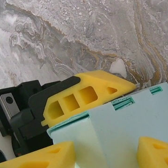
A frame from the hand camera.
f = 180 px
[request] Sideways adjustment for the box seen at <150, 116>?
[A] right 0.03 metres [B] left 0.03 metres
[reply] [A]
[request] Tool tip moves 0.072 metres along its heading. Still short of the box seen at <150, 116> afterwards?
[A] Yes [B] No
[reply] [B]
